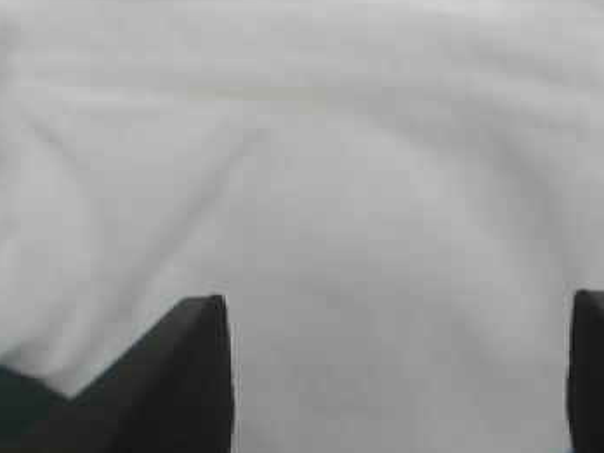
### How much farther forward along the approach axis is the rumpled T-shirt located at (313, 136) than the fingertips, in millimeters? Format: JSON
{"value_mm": 110}

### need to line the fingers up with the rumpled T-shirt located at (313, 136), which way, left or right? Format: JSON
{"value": "left"}

